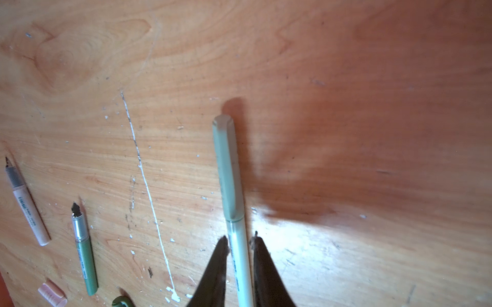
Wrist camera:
> Measuring x from the photo's centre, increasing to the left, is the pale pink cap at (50, 291)'s horizontal error positive or negative?
positive
> Would the pale pink cap at (50, 291) mostly fit inside a crop of the image's left half?
yes
> Subtracting the camera distance of the pale pink cap at (50, 291) from that of the light green pen cap at (224, 132), is the result negative or positive?
negative
